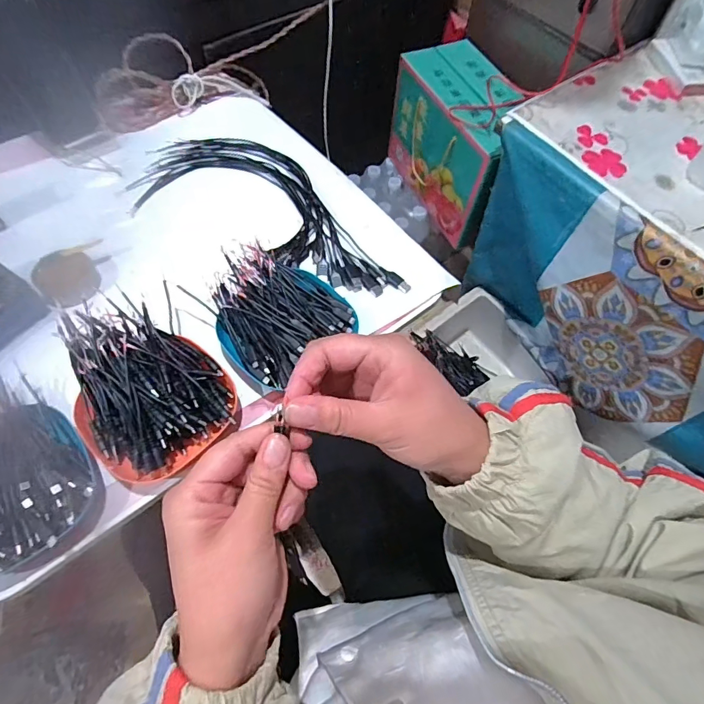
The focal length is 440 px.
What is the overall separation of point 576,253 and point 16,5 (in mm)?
836

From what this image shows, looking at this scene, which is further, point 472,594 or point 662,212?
point 662,212

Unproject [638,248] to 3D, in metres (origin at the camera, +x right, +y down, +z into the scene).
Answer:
(0.405, -0.146, 0.620)

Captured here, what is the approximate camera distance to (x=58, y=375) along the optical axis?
0.422 metres

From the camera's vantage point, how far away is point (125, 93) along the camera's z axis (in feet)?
2.151

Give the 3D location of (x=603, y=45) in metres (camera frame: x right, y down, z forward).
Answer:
(0.440, -0.538, 0.769)

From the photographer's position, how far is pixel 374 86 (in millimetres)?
994

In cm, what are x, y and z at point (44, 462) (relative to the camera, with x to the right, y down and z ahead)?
(-27.9, 10.1, 39.8)

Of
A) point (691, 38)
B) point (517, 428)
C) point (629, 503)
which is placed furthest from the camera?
point (691, 38)

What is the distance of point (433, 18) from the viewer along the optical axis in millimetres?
977

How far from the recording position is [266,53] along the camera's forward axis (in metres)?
0.722

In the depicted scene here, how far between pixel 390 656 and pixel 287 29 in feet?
2.753

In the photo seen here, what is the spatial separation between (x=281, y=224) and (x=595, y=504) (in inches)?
18.51

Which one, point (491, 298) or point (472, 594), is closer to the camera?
point (472, 594)

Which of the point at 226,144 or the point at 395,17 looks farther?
the point at 395,17

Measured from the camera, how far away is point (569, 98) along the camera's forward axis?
2.378 feet

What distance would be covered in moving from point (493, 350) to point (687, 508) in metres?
0.763

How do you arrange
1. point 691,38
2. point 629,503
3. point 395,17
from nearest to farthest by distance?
point 629,503 < point 691,38 < point 395,17

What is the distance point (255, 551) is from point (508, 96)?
88.8cm

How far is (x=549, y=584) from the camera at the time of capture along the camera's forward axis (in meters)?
0.270

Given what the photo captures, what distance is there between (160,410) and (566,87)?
812 mm

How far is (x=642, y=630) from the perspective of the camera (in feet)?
0.712

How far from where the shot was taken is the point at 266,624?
24.0 cm
